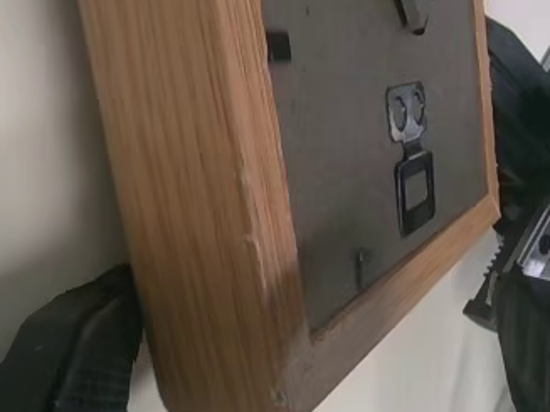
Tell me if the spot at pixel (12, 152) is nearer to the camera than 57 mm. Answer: no
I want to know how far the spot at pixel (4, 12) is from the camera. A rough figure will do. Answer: 84 mm
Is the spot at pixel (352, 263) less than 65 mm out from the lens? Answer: no
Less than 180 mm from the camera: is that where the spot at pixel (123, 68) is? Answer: yes
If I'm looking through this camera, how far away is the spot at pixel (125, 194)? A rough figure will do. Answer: 91 mm
